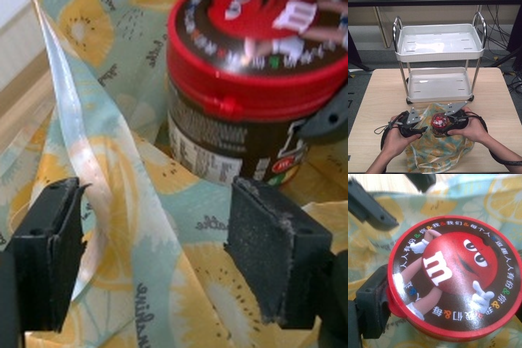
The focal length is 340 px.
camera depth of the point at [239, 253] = 9.4 cm.
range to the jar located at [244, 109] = 11.6 cm.
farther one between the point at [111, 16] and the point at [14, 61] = The point at [14, 61].
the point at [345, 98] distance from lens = 11.7 cm.
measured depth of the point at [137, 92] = 18.9 cm.
